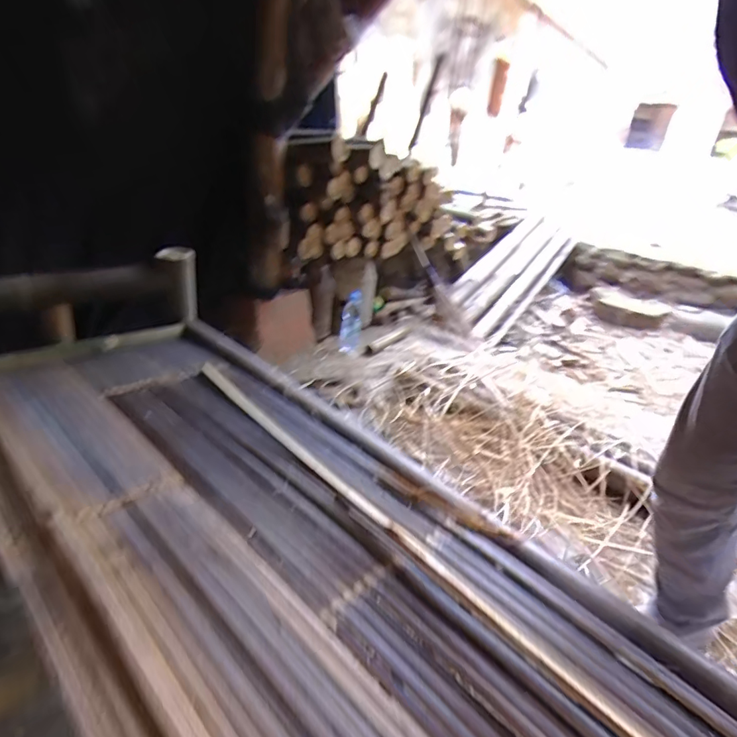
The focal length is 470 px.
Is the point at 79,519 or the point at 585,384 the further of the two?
the point at 585,384

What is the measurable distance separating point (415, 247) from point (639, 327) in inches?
49.23

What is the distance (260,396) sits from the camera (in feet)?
2.70

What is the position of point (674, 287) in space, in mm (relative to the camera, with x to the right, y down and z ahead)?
(1585, -421, 2420)

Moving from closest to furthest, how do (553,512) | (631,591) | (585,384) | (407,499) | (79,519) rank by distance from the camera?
(79,519) → (407,499) → (631,591) → (553,512) → (585,384)

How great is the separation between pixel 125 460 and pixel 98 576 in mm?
184

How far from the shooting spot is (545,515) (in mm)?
1107

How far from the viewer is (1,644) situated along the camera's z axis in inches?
27.87

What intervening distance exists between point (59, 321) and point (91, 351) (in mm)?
102

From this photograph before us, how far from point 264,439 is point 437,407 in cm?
74.3

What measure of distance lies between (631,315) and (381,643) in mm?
2470

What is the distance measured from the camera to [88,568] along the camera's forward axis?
18.35 inches

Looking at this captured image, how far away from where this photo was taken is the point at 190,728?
36.8 centimetres

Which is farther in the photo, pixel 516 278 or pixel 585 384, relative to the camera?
pixel 516 278

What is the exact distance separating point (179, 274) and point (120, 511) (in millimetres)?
611

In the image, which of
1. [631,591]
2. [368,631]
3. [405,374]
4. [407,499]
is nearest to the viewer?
[368,631]

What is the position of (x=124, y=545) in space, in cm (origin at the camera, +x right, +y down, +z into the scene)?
(-26.5, 19.1, 50.6)

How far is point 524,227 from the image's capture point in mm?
2633

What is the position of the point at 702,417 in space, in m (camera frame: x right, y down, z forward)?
(0.396, 0.058, 0.553)

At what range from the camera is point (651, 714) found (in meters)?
0.44

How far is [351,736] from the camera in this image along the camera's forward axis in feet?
1.26

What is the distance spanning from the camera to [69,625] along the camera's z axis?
1.360 feet

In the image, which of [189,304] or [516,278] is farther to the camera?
[516,278]
